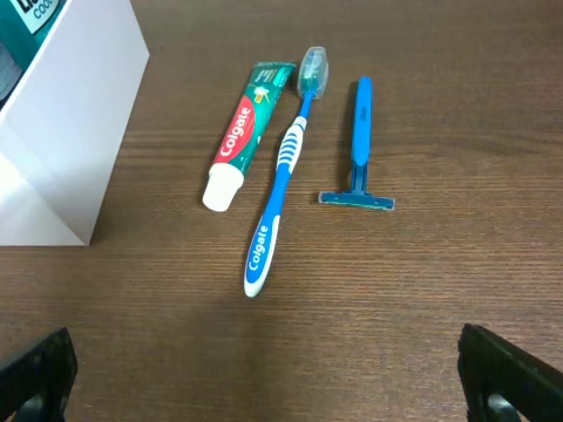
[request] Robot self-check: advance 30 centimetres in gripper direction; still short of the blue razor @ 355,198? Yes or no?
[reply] No
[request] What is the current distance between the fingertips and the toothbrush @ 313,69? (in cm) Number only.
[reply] 22.5
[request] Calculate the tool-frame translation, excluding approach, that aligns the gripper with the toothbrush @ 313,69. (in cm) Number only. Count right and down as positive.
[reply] [3.9, -4.9]
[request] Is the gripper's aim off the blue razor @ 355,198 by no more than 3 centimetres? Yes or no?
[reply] No
